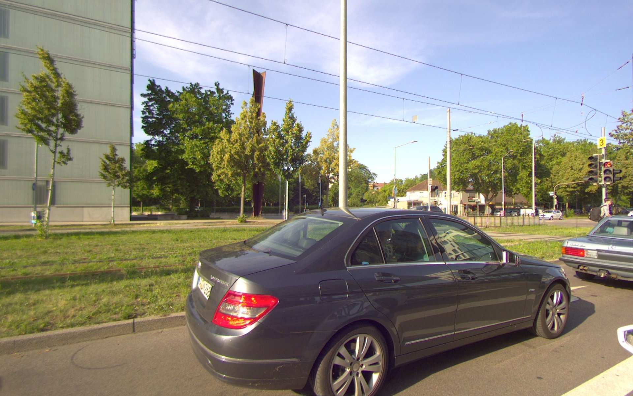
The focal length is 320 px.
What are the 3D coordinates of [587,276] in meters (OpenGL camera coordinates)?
(5.41, -1.46, -6.52)

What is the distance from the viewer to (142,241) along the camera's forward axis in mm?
11994

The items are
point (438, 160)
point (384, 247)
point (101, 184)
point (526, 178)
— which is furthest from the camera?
point (438, 160)

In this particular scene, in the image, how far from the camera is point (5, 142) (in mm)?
27720

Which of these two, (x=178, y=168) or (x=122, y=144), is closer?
(x=122, y=144)

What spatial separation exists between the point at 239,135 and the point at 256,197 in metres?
13.3

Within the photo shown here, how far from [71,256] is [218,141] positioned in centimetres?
2380

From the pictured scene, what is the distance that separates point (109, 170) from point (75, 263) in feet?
75.9

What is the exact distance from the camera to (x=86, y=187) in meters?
30.5

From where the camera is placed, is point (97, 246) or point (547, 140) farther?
point (547, 140)

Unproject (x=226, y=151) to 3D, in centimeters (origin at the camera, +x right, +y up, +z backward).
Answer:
(-804, 407, -2809)

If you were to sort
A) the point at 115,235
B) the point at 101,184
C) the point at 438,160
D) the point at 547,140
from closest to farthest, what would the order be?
the point at 115,235
the point at 101,184
the point at 438,160
the point at 547,140

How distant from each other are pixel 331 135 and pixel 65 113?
91.7ft

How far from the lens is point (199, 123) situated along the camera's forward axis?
3609cm

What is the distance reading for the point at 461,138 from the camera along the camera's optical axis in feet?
187

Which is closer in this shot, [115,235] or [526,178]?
[115,235]

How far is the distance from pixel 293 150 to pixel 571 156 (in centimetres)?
6068

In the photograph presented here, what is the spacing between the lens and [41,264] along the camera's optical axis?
713cm

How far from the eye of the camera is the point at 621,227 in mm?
6607

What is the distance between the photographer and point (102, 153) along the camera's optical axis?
26.2 m

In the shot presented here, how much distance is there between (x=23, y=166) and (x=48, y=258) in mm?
28286

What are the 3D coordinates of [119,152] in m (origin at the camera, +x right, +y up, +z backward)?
(-19.60, 4.53, -31.84)

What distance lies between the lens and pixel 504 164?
177 ft
